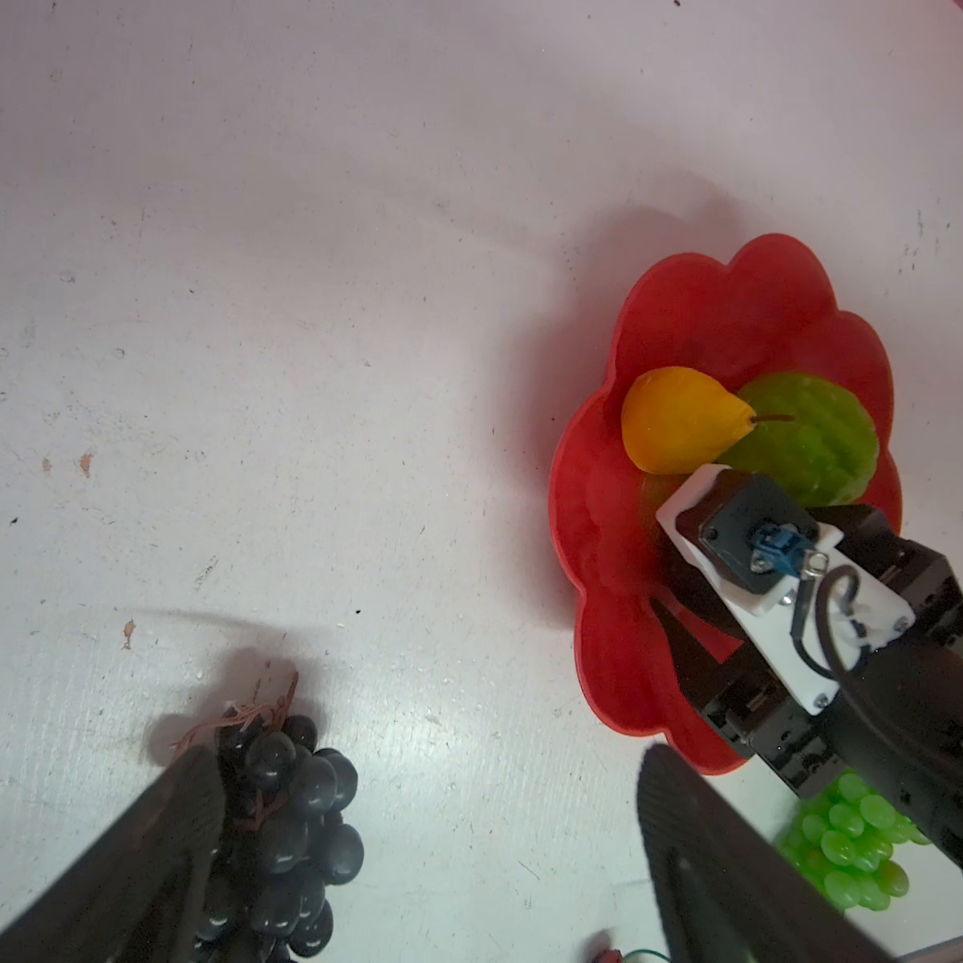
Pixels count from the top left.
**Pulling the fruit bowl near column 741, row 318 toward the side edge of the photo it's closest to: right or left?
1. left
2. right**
2

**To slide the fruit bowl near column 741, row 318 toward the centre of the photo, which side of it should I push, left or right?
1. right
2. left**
1

